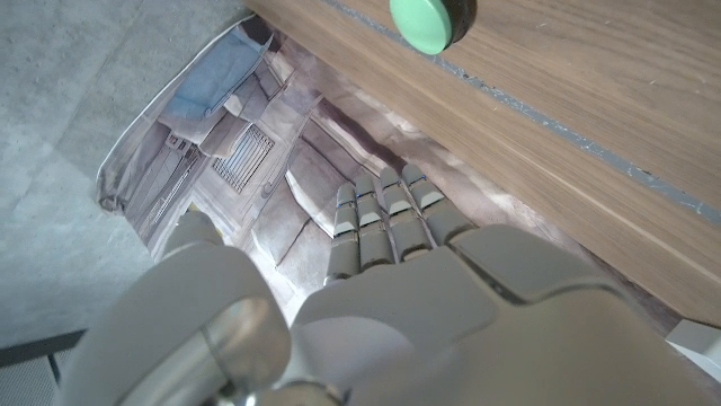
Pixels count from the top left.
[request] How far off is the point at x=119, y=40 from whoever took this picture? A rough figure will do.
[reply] Its depth is about 27in.
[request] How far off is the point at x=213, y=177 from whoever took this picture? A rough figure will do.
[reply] Its depth is about 31in.
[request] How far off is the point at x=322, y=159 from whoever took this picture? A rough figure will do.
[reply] Its depth is about 24in.
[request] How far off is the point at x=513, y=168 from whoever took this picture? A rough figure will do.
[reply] Its depth is about 17in.
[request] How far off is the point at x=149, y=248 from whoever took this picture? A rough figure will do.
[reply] Its depth is about 33in.
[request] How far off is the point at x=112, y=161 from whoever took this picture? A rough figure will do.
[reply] Its depth is about 32in.
